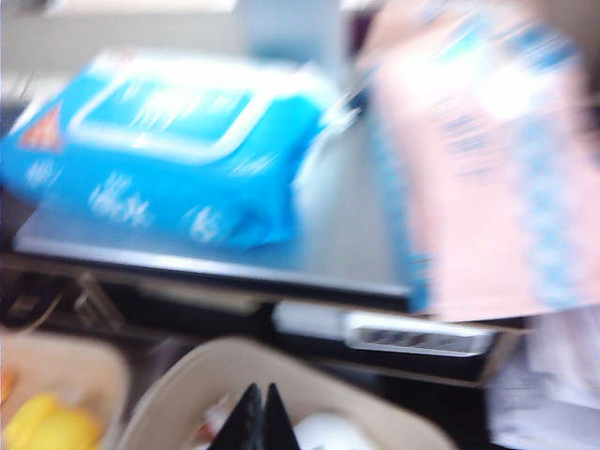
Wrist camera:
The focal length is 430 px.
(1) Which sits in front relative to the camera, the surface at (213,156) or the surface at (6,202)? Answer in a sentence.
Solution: Pretty sure it's the surface at (213,156).
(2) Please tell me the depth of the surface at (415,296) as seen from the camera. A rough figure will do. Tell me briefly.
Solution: About 8 in from the camera.
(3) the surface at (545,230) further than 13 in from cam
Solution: No.
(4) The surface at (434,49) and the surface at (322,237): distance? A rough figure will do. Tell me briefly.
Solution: 5 in
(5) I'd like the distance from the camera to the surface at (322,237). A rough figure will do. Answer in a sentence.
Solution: I'd say 10 in.
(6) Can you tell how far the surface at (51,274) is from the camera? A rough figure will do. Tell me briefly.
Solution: Depth: 11 in.
